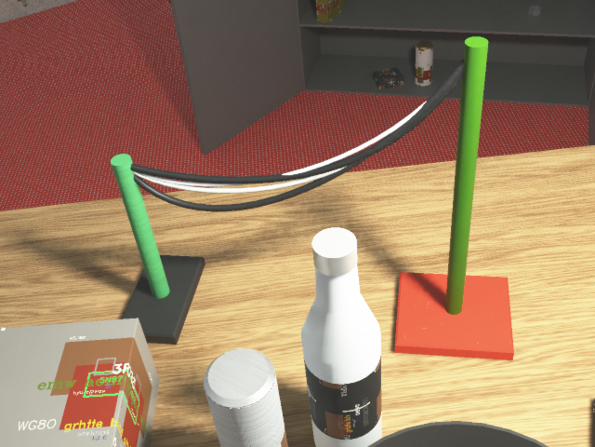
the bottle seen at 341,348 distance to camera: 0.515 meters
the spot at 506,91 depth value: 2.170 meters
z offset the spot at 93,84 from the spot at 419,352: 1.742 meters
the spot at 40,96 vs the spot at 257,295 nearer camera: the spot at 257,295
range to the spot at 174,291: 0.762 meters
